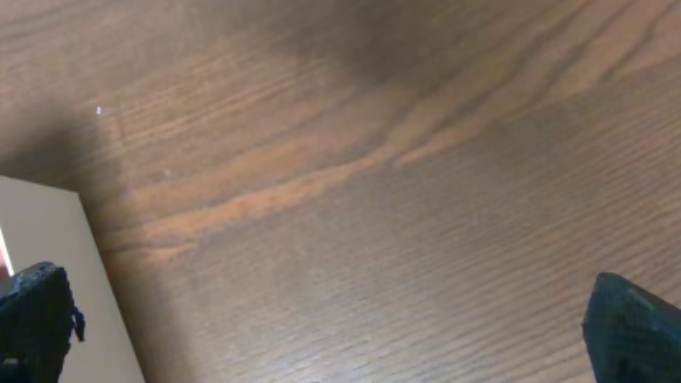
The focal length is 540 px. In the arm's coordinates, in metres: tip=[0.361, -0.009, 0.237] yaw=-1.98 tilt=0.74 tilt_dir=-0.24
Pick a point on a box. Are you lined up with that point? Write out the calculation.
Box: at (2, 222)
Where the gripper would land if lowered straight down: (383, 293)
Error right in the image ≈ -0.193 m
Error up in the image ≈ 0.034 m
Image right, in the arm's axes = (cos(yaw), sin(yaw)) = (cos(-1.98), sin(-1.98)) = (-0.398, -0.917)
Image up, in the arm's axes = (-sin(yaw), cos(yaw)) = (0.917, -0.398)
Move = error right * image right + error up * image up = -0.193 * (-0.398, -0.917) + 0.034 * (0.917, -0.398) = (0.108, 0.163) m
Target = tip + move = (0.361, -0.009) + (0.108, 0.163) = (0.469, 0.154) m
Distance to move = sqrt(0.108^2 + 0.163^2) = 0.196 m
Lined up (within 0.02 m)? 0.196 >= 0.02, so no
